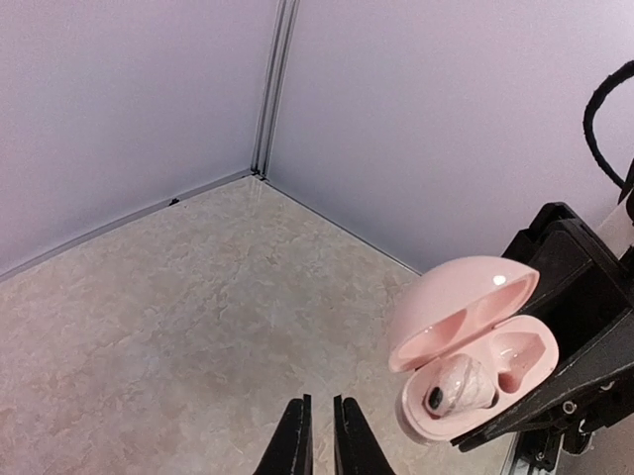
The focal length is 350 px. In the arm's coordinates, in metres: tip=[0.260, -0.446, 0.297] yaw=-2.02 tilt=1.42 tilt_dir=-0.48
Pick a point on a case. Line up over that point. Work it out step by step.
Case: pixel (466, 346)
Where the gripper would land: below the picture
Offset right in the picture ≈ 0.030 m
Offset up in the picture ≈ 0.001 m
Picture right, in the arm's axes = (cos(yaw), sin(yaw)) = (cos(-2.02), sin(-2.02)) = (-0.434, -0.901)
Picture up, in the arm's axes = (-sin(yaw), cos(yaw)) = (0.901, -0.434)
Move = offset right × picture right + offset up × picture up = 0.030 × (-0.434, -0.901) + 0.001 × (0.901, -0.434) = (-0.012, -0.027) m
New position = tip + move = (0.260, -0.446) + (-0.012, -0.027) = (0.248, -0.473) m
Distance to move = √((-0.012)² + (-0.027)²) = 0.030 m
Lined up before moving (within 0.02 m)? 0.030 ≥ 0.02, so no
